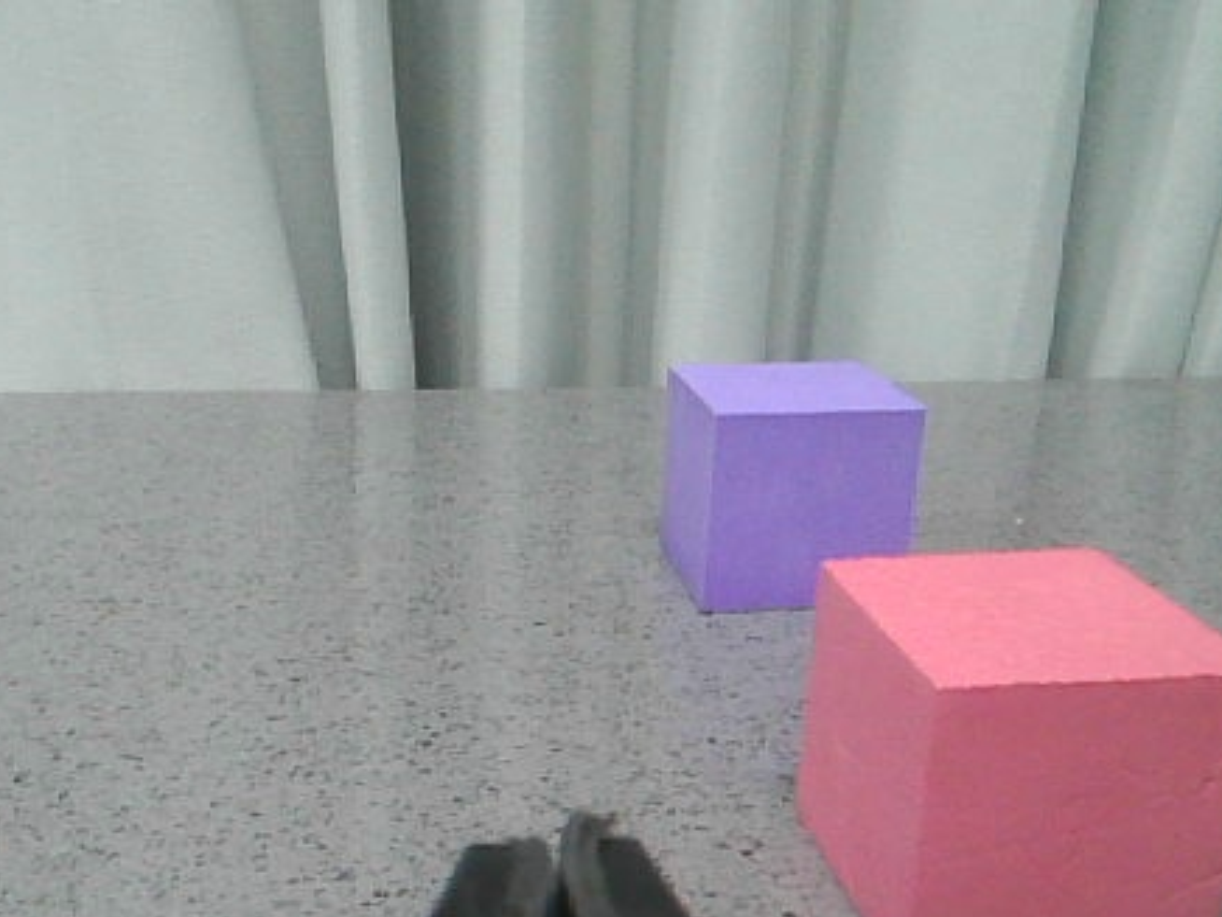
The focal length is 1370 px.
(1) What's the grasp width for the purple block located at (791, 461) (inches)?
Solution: Maybe 3.0in.
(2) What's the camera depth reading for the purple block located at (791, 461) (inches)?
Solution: Estimated at 15.1in.
